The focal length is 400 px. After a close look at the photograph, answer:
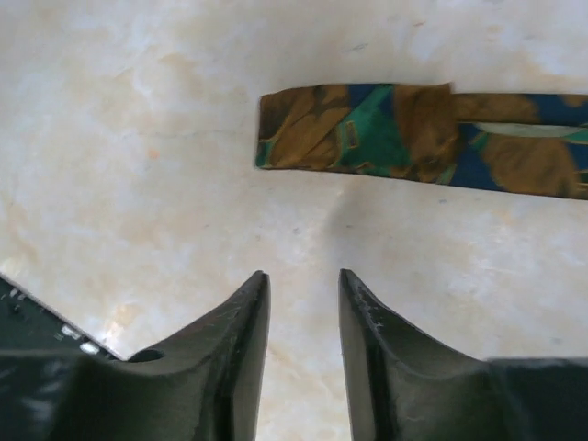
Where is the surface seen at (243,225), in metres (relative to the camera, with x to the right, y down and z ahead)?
(-0.028, 0.003, 0.222)

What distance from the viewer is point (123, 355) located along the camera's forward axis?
25.5 cm

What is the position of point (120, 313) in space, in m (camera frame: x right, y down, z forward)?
(-0.107, 0.058, 0.251)

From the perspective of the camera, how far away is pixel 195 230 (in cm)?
22.9

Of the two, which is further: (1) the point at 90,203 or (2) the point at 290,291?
(1) the point at 90,203

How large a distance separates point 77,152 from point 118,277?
7.8 cm

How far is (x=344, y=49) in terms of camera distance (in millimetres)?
195

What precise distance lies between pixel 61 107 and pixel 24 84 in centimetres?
2.8

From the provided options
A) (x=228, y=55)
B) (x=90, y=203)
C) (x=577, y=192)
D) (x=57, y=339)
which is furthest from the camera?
(x=57, y=339)

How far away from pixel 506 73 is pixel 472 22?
0.028 metres

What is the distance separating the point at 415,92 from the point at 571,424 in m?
0.140

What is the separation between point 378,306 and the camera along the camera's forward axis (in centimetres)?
10.5

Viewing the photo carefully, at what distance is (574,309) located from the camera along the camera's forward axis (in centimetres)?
18.5

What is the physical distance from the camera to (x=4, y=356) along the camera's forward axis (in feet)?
0.113

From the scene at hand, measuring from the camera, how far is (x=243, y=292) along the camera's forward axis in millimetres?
117

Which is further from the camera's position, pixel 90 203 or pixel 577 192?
pixel 90 203

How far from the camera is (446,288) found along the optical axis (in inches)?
7.83

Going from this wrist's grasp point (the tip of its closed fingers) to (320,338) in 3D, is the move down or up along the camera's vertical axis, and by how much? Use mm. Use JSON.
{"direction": "down", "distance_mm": 44}

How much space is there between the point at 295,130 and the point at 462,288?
116 mm

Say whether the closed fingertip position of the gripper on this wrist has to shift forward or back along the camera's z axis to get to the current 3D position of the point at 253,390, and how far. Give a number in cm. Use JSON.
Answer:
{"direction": "back", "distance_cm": 5.1}

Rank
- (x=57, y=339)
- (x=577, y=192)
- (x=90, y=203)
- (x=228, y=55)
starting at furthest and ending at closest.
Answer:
(x=57, y=339), (x=90, y=203), (x=228, y=55), (x=577, y=192)

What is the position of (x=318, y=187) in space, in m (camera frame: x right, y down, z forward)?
(0.013, -0.017, 0.208)

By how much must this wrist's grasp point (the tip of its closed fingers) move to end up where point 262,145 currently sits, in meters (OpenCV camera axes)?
(-0.018, -0.054, 0.027)

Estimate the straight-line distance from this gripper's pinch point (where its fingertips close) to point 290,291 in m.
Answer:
0.074

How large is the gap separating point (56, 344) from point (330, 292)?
18.7 cm

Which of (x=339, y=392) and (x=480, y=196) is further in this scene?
(x=339, y=392)

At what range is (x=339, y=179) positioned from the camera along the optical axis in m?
0.205
